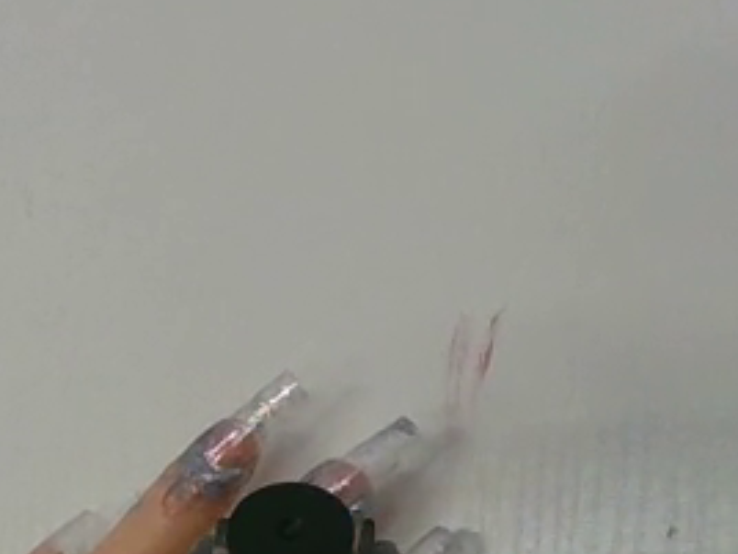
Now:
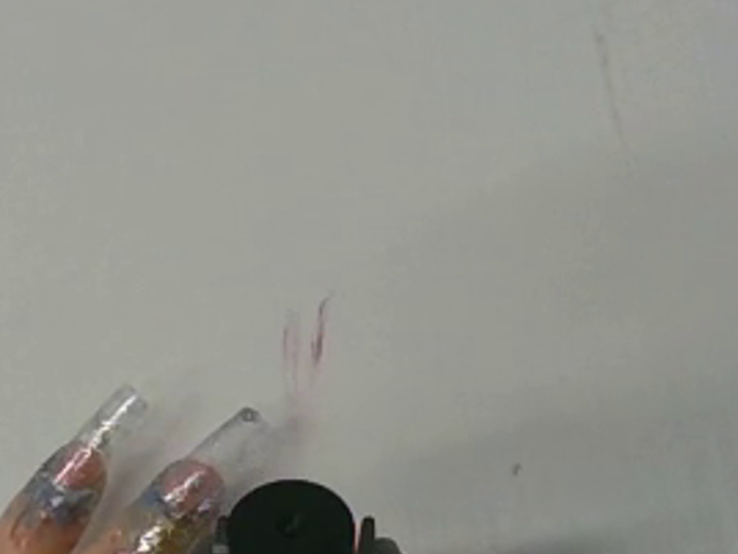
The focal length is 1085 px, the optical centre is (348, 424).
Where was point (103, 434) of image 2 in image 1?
[260, 416]
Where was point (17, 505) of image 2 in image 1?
[171, 475]
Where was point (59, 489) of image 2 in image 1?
[212, 465]
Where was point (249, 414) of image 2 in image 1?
[405, 425]
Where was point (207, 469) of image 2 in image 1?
[359, 473]
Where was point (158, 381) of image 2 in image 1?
[320, 364]
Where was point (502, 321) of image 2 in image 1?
[681, 370]
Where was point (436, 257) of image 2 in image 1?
[621, 288]
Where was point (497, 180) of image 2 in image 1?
[698, 215]
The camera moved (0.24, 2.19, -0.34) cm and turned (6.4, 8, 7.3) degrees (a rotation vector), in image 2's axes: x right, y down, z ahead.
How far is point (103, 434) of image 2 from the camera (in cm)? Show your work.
Match in image 1: (260, 416)
Lens distortion: small
With the camera's turn undone = (260, 416) rotated by (-6.4, -8, -7.3) degrees = (112, 560)
Parallax in y = 560 - 434 = 126 px
Pixels from centre = 560 - 424 = 136 px
Depth = (focal length * move down - pixels from centre * move ahead) / parallax = (1085 * 2.19 - 136 * (-0.34)) / 126 = (2376.15 - (-46.24)) / 126 = 2422.39 / 126 = 19.2 cm
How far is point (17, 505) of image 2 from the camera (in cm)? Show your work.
Match in image 1: (171, 475)
Lens distortion: small
With the camera's turn undone = (171, 475) rotated by (-6.4, -8, -7.3) degrees = (24, 634)
Parallax in y = 634 - 505 = 129 px
Pixels from centre = 634 - 424 = 210 px
Depth = (focal length * move down - pixels from centre * move ahead) / parallax = (1085 * 2.19 - 210 * (-0.34)) / 129 = (2376.15 - (-71.4)) / 129 = 2447.55 / 129 = 19.0 cm
